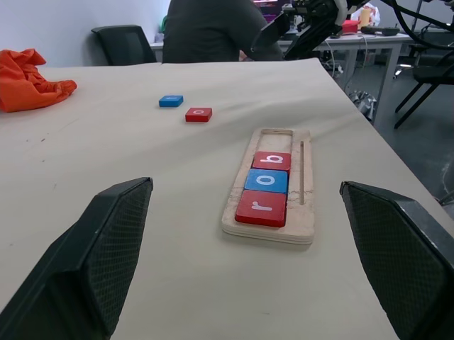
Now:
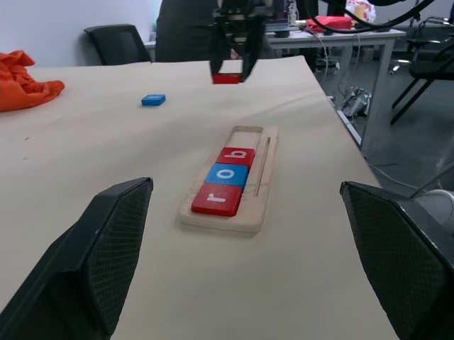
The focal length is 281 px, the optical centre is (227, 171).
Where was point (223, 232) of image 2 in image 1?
[270, 243]
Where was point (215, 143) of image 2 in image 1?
[244, 147]
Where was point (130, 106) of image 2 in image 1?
[148, 107]
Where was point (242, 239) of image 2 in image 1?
[291, 251]
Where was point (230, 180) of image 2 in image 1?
[272, 187]
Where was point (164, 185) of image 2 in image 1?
[198, 192]
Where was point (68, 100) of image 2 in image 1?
[80, 101]
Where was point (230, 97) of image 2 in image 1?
[249, 99]
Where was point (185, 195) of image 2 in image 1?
[221, 202]
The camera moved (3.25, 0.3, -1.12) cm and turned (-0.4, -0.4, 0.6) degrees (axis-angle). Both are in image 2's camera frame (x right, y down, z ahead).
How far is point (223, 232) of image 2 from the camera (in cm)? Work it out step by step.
Same point in image 1: (270, 243)
Lens distortion: small
Corrected for the turn = (270, 243) rotated by (0.4, 0.4, -0.6) degrees = (273, 241)
Disparity in x = 273 - 223 = 50 px
Pixels from centre = 273 - 227 = 46 px
Depth = (focal length * move right - pixels from centre * move ahead) / disparity = (281 * 3.25 - 46 * (-1.12)) / 50 = (913.25 - (-51.52)) / 50 = 964.77 / 50 = 19.3 cm
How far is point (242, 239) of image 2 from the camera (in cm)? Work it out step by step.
Same point in image 1: (291, 251)
Lens distortion: small
Corrected for the turn = (291, 251) rotated by (0.4, 0.4, -0.6) degrees = (294, 248)
Disparity in x = 294 - 242 = 52 px
Pixels from centre = 294 - 227 = 67 px
Depth = (focal length * move right - pixels from centre * move ahead) / disparity = (281 * 3.25 - 67 * (-1.12)) / 52 = (913.25 - (-75.04)) / 52 = 988.29 / 52 = 19.0 cm
